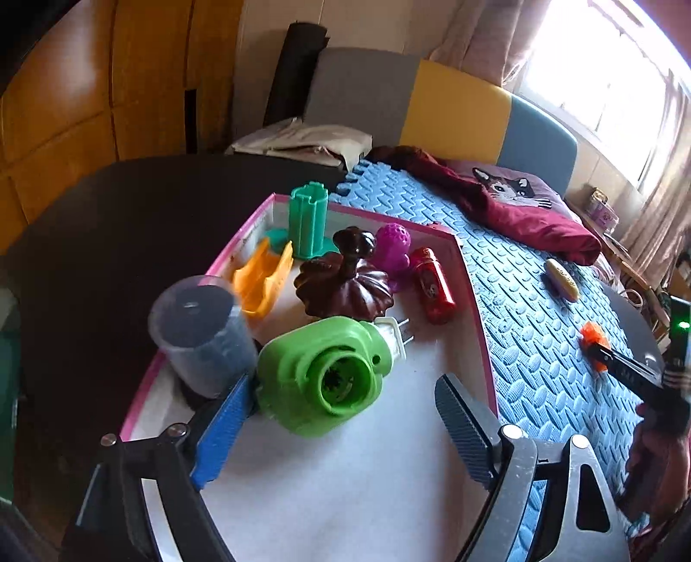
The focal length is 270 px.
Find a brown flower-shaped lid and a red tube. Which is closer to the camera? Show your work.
Brown flower-shaped lid: pixel (340, 281), depth ≈ 16.1 cm
Red tube: pixel (432, 285), depth ≈ 20.2 cm
Depths: 16.1 < 20.2
Closer to the camera: brown flower-shaped lid
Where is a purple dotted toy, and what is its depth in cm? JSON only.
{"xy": [391, 248], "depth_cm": 20.3}
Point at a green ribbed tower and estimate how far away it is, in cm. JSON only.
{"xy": [309, 220], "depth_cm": 19.6}
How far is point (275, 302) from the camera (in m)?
0.189
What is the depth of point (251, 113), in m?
1.049
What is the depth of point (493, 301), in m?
0.238
